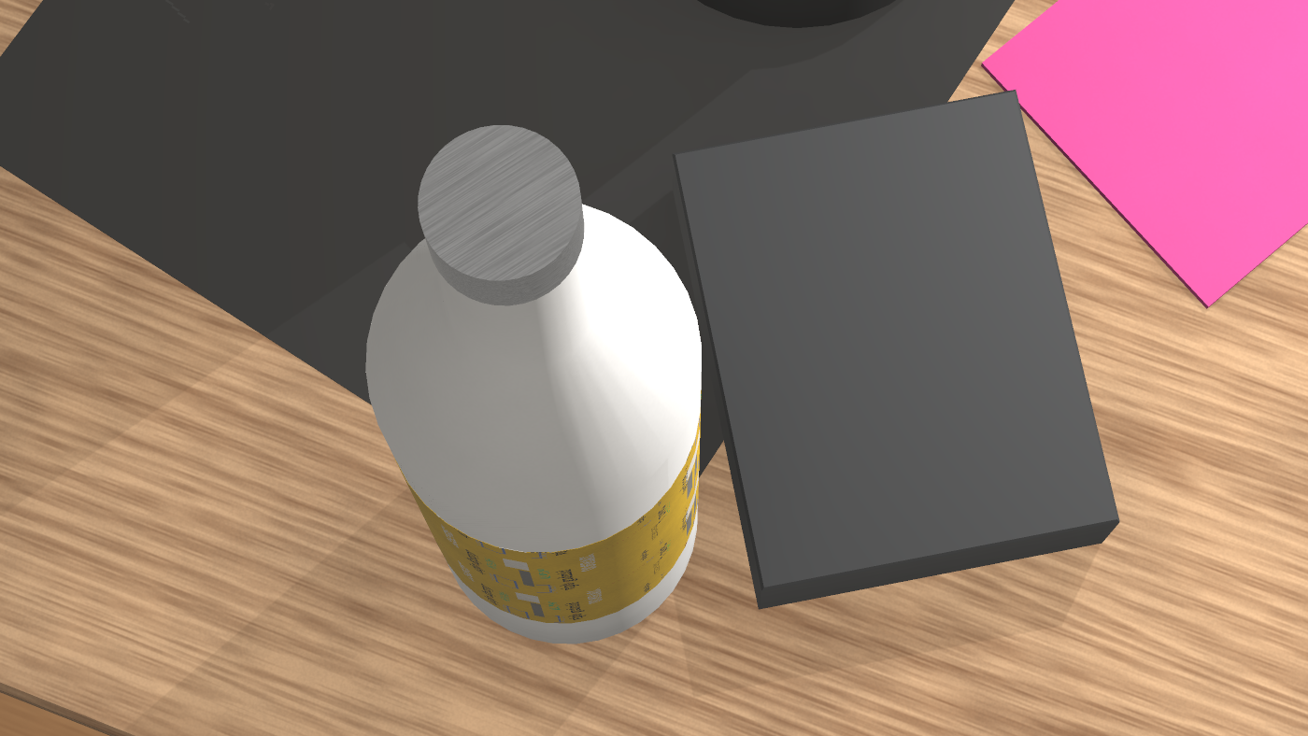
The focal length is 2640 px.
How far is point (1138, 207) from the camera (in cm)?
79.5
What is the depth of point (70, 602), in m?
0.772
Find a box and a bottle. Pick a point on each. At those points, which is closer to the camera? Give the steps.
Box: at (890, 349), depth ≈ 75.2 cm
Bottle: at (540, 392), depth ≈ 54.9 cm
Depths: 54.9 < 75.2
Closer: bottle
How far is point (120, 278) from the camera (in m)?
0.796
